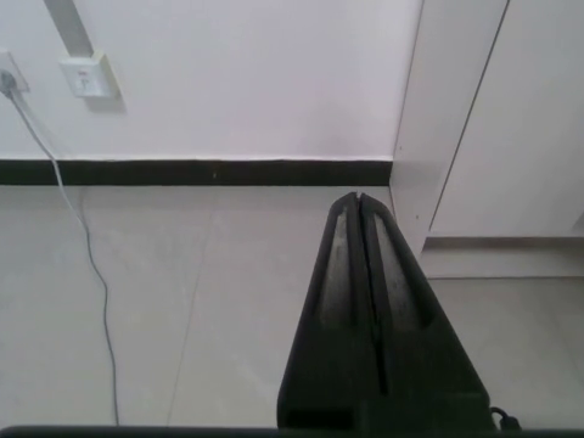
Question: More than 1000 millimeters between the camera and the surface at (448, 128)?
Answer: nope

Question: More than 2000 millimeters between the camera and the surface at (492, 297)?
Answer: nope

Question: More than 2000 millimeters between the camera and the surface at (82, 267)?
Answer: nope

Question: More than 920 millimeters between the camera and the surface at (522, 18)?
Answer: nope

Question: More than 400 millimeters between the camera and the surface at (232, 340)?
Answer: yep

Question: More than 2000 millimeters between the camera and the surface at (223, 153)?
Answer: nope

